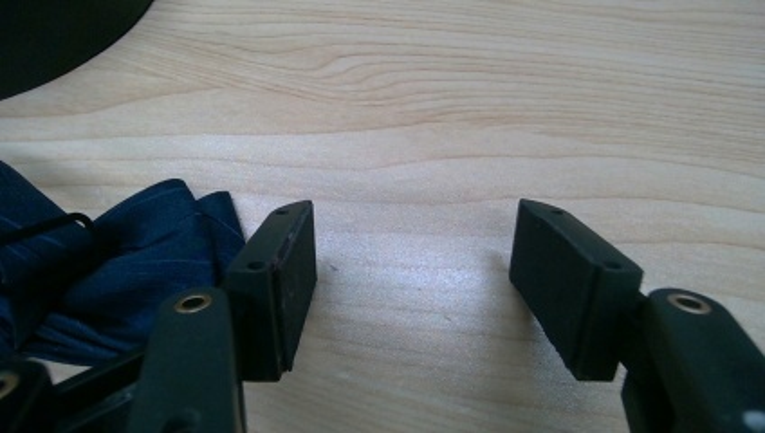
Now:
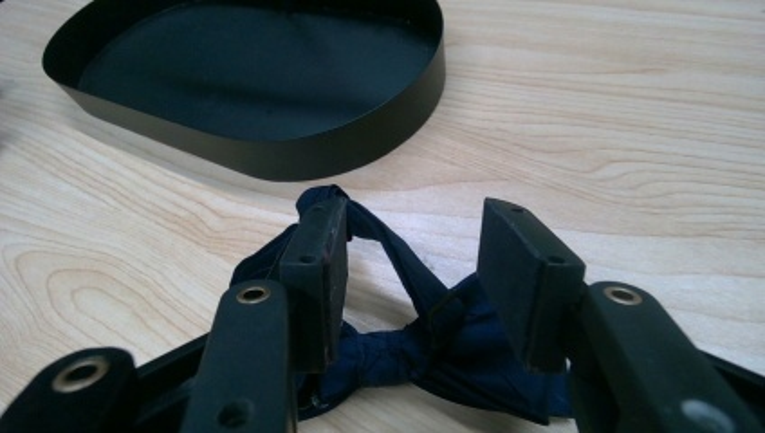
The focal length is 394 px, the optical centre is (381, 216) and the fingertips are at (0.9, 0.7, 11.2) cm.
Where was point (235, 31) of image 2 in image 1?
out of view
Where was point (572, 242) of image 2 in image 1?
[287, 147]
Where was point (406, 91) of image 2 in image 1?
out of view
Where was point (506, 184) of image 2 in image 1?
[218, 92]
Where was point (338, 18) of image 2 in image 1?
out of view
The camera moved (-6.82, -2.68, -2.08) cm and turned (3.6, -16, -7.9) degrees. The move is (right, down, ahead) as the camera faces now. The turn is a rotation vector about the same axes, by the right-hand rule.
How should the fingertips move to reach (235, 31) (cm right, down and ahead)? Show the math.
In image 1: out of view, so can't triangulate
Depth by eye ≈ 29.9 cm
Right of the camera ≈ -11.2 cm
Down from the camera ≈ -14.2 cm
From the fingertips = (right, down, depth) − fingertips = (-11.2, -14.2, 29.9) − (0.9, 0.7, 11.2) = (-12.1, -14.9, 18.7) cm
Between the fingers? no
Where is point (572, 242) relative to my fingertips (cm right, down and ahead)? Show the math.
In image 1: (287, 147)
Lens distortion: small
Without the rotation = (287, 147) rotated by (-3.6, 16, 7.9) degrees = (407, 169)
Shift in x = 407 − 572 = -165 px
Pixels from centre = 407 − 381 = 26 px
Depth = (focal length × move right − pixels from centre × move ahead) / shift = (394 × (-6.82) − 26 × (-2.08)) / (-165) = (-2687.08 − (-54.08)) / (-165) = -2633 / (-165) = 16.0 cm
Right of the camera = (x − centre x) × depth / focal length = (572 − 381) × 16.0 / 394 = 7.8 cm
Down from the camera = (y − centre y) × depth / focal length = (242 − 216) × 16.0 / 394 = 1.1 cm
From the fingertips = (right, down, depth) − fingertips = (7.8, 1.1, 16.0) − (0.9, 0.7, 11.2) = (6.9, 0.4, 4.8) cm
Between the fingers? no
